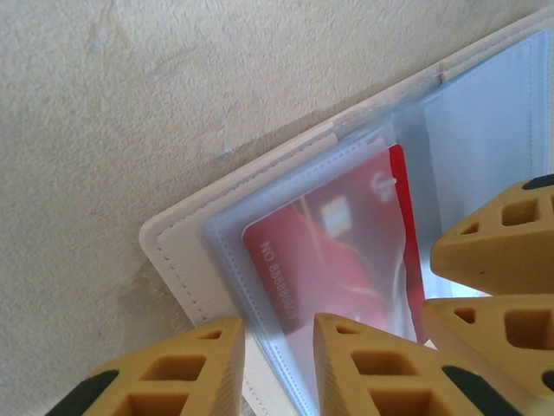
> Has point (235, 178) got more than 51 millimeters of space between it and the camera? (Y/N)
Y
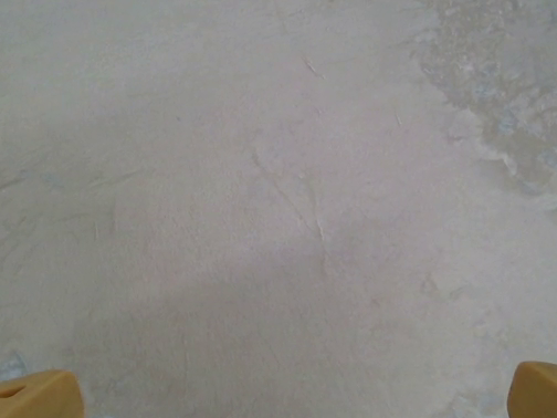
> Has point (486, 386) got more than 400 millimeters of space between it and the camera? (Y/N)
N
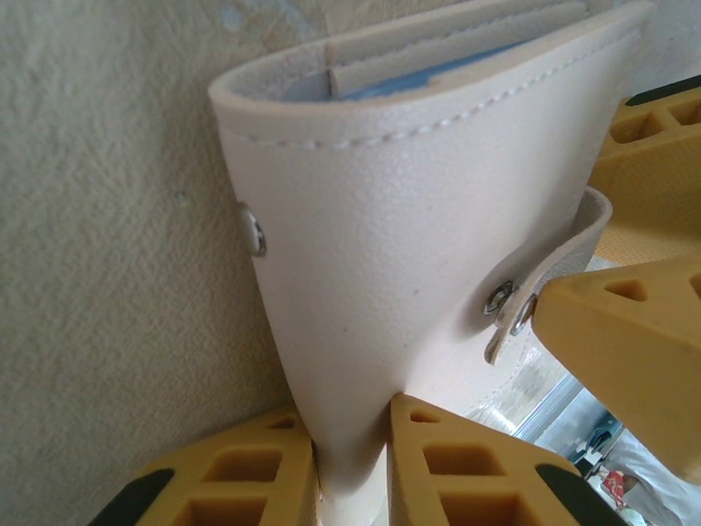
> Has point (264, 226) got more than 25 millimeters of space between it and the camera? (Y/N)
Y
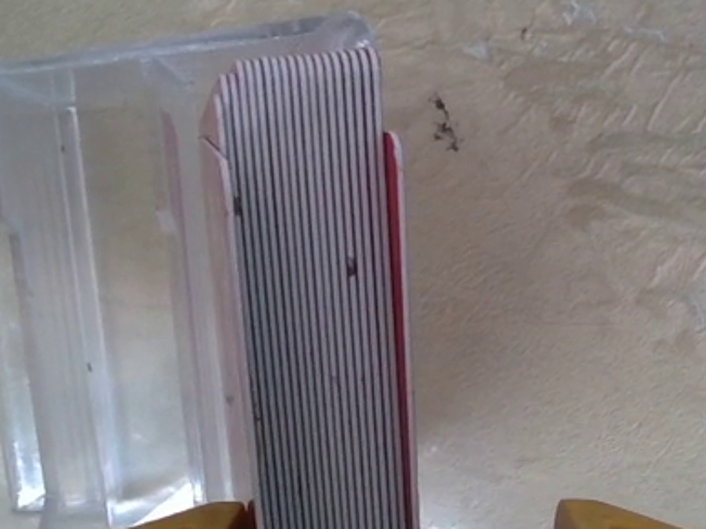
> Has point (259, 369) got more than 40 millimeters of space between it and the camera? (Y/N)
Y
